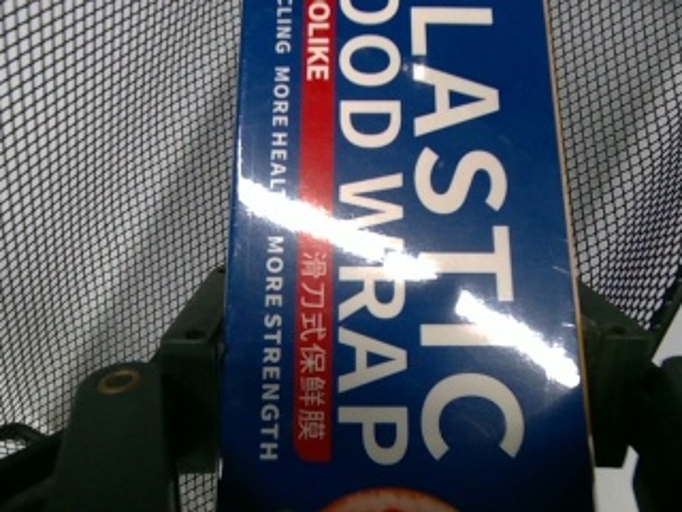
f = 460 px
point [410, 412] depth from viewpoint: 7 cm.
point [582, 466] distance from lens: 6 cm.
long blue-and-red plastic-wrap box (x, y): [403, 267]
